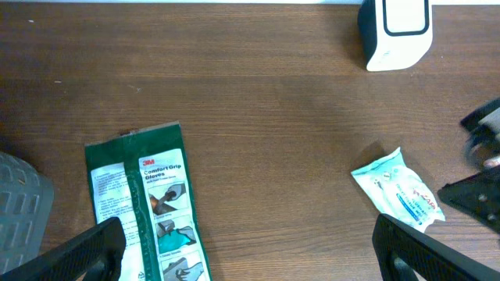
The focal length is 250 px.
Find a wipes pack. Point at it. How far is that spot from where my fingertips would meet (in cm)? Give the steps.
Where the fingertips would meet: pixel (248, 230), depth ≈ 9.5 cm
Wipes pack: pixel (398, 192), depth ≈ 35.4 cm
Forward = object depth - fingertip depth = 35.4 - 9.5 = 25.9 cm
Right of the fingertips ≈ 20.9 cm
Down from the fingertips ≈ 3.9 cm
Straight-line distance = √(forward² + right² + down²) = √(25.9² + 20.9² + 3.9²) = 33.5 cm
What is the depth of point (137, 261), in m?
0.325
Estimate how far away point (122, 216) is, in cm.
34.0
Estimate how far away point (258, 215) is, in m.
0.362
